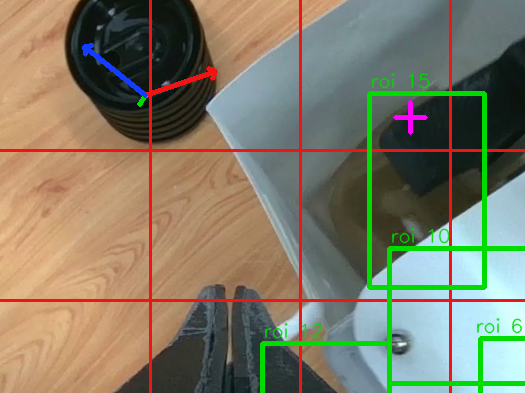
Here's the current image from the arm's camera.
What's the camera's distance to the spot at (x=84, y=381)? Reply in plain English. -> From the look of it, the spot at (x=84, y=381) is 46.2 centimeters from the camera.
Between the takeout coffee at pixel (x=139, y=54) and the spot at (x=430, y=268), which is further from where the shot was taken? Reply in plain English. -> Seen from the camera, of the spot at (x=430, y=268) and the takeout coffee at pixel (x=139, y=54) the further one is the takeout coffee at pixel (x=139, y=54).
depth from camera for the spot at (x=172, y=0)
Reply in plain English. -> The depth at the spot at (x=172, y=0) is 42.1 centimeters.
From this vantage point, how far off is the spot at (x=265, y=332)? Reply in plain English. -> The depth at the spot at (x=265, y=332) is 11.3 centimeters.
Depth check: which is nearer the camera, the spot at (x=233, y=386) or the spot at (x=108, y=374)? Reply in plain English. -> Of the spot at (x=233, y=386) and the spot at (x=108, y=374), the lower depth value goes to the spot at (x=233, y=386).
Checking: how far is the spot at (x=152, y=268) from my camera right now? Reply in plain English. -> The spot at (x=152, y=268) sits 47.7 centimeters from the camera.
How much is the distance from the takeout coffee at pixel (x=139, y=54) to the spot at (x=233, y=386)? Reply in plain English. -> The distance of the takeout coffee at pixel (x=139, y=54) from the spot at (x=233, y=386) is about 37.5 centimeters.
